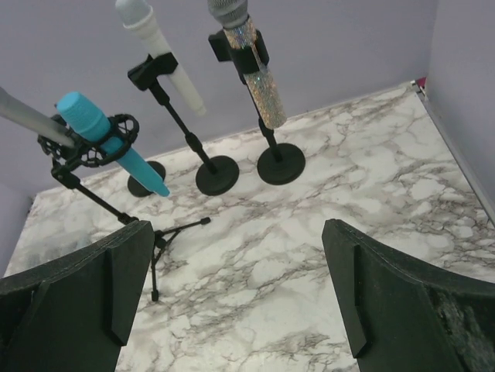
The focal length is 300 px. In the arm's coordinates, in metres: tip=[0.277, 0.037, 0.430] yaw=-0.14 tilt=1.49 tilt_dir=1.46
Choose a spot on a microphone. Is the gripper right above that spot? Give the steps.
Microphone: at (136, 13)
Going straight down, the gripper lands at: (330, 346)
Error right in the picture ≈ -0.167 m
Error up in the picture ≈ 0.376 m
Picture right, in the arm's axes = (cos(yaw), sin(yaw)) = (cos(-0.14), sin(-0.14)) = (0.990, -0.140)
Picture up, in the arm's axes = (-sin(yaw), cos(yaw)) = (0.140, 0.990)
Move = error right * picture right + error up * picture up = -0.167 * (0.990, -0.140) + 0.376 * (0.140, 0.990) = (-0.113, 0.396) m
New position = tip + move = (0.277, 0.037) + (-0.113, 0.396) = (0.164, 0.433) m
Distance to move = sqrt((-0.113)^2 + 0.396^2) = 0.412 m
Lined up (within 0.02 m)? 0.412 >= 0.02, so no
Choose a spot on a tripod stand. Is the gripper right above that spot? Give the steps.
Tripod stand: at (91, 151)
Going straight down, the gripper lands at: (330, 346)
Error right in the picture ≈ -0.291 m
Error up in the picture ≈ 0.244 m
Picture right, in the arm's axes = (cos(yaw), sin(yaw)) = (cos(-0.14), sin(-0.14)) = (0.990, -0.140)
Picture up, in the arm's axes = (-sin(yaw), cos(yaw)) = (0.140, 0.990)
Move = error right * picture right + error up * picture up = -0.291 * (0.990, -0.140) + 0.244 * (0.140, 0.990) = (-0.254, 0.282) m
New position = tip + move = (0.277, 0.037) + (-0.254, 0.282) = (0.023, 0.319) m
Distance to move = sqrt((-0.254)^2 + 0.282^2) = 0.380 m
Lined up (within 0.02 m)? 0.380 >= 0.02, so no
